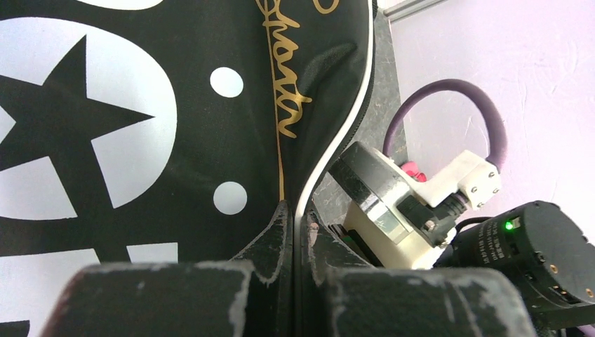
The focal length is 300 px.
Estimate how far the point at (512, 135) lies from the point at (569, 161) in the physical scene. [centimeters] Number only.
10.7

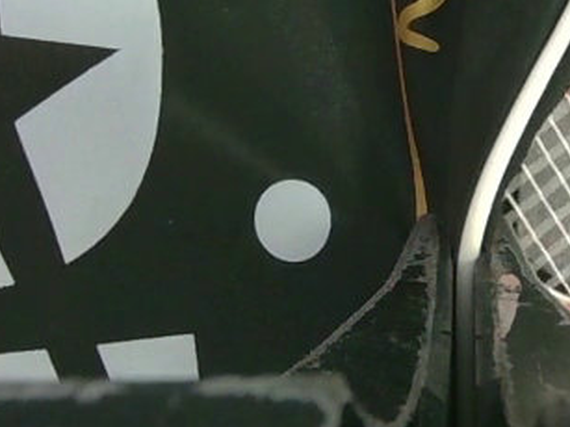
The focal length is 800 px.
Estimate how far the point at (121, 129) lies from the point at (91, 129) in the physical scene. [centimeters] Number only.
0.7

